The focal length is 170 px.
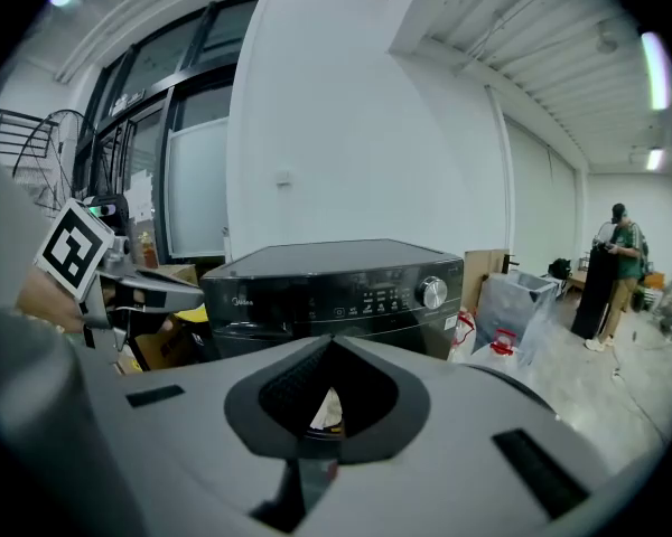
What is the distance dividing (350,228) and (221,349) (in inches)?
35.68

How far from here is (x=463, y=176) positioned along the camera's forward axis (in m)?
1.029

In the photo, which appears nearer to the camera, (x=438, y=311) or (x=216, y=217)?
(x=438, y=311)

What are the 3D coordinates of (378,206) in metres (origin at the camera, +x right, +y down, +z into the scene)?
(0.271, -0.397, 1.021)

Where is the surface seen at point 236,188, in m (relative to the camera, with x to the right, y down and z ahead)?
(-0.618, -0.491, 0.890)

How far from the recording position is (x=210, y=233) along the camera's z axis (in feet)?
4.140

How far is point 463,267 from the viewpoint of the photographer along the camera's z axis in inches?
13.44

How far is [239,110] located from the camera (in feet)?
2.454

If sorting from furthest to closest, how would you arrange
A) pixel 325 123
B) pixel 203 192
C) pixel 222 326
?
pixel 203 192 > pixel 325 123 > pixel 222 326

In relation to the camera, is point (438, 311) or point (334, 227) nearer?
point (438, 311)

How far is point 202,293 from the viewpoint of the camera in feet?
0.585

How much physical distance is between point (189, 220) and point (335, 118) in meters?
1.486

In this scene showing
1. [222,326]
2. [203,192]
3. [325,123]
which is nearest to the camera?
[222,326]

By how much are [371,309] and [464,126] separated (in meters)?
1.706

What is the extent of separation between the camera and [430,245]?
3.711 ft

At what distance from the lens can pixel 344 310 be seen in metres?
0.318

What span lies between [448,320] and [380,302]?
0.202 metres

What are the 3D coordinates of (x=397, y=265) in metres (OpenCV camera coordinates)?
(0.119, -0.005, 0.318)

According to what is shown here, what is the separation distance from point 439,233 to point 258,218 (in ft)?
4.135

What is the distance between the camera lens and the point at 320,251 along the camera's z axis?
530mm

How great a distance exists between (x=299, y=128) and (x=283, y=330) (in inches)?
44.61

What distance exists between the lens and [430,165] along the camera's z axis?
3.230 feet

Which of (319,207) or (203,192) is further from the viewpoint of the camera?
(203,192)
